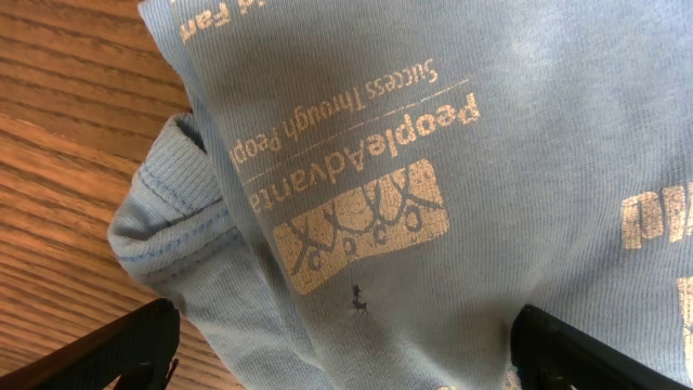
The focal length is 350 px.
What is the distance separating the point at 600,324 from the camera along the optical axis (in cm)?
8.6

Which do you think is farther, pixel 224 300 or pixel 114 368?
pixel 224 300

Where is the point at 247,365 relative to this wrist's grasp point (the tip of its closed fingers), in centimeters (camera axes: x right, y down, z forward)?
(-2.8, 1.5, 0.5)

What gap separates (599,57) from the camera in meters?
0.077

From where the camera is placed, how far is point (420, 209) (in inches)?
3.30

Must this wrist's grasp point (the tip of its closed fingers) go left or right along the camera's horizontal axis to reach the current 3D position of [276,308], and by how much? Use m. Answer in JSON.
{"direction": "left", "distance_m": 0.018}

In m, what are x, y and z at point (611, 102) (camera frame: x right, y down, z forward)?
(0.059, -0.021, 0.078)

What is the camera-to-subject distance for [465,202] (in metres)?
0.083

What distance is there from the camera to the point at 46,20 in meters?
0.091

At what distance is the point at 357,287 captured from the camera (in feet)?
0.289

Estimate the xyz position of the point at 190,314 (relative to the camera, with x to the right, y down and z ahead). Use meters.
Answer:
(-0.044, 0.033, 0.097)

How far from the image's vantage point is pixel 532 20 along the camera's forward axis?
7.6cm

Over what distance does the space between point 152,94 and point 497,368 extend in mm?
119

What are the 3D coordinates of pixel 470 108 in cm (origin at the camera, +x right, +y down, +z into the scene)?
(2.8, -2.0, 8.0)

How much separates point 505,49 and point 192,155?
3.05 inches

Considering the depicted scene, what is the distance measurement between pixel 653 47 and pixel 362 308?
0.289ft

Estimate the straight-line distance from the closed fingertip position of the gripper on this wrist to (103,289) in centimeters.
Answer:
7.6

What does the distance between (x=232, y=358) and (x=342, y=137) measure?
2.78 inches

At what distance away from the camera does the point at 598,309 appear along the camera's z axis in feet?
0.281

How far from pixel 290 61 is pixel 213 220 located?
4.4cm

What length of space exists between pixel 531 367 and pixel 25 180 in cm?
14.7

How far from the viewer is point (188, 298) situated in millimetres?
95
